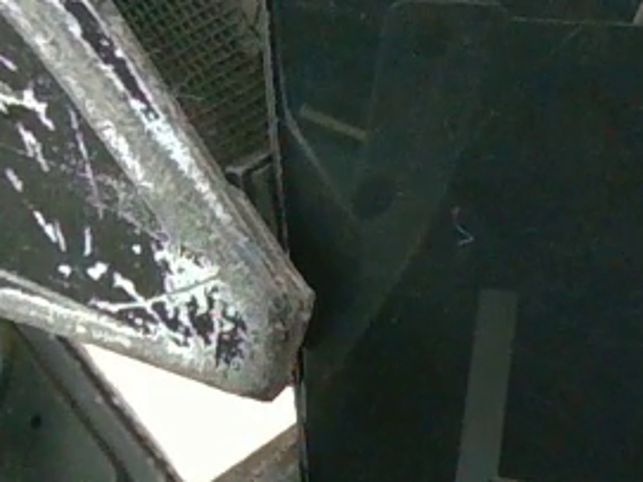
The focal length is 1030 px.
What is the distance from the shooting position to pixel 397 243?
0.370ft

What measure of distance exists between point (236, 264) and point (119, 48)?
0.022m

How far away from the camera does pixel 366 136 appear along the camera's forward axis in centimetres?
11.0

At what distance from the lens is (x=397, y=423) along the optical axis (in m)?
0.120

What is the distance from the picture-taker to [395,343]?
117 mm

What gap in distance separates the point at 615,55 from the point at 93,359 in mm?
418

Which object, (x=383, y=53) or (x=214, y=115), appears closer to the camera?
(x=383, y=53)

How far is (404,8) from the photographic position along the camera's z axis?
10.5 cm

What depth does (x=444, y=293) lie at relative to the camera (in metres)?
0.113

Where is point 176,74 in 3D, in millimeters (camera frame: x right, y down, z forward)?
(-16, -19, 130)

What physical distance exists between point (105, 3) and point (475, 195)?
0.128 ft

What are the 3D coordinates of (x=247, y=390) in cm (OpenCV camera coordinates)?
(-0.7, 1.6, 11.2)

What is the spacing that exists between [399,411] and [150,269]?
0.031 metres

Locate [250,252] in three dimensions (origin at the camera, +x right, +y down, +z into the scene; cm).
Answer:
(-0.7, 0.1, 10.8)

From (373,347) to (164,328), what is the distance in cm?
2.2

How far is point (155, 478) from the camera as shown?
45.0 centimetres

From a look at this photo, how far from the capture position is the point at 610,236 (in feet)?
0.343

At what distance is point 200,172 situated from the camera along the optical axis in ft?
0.350
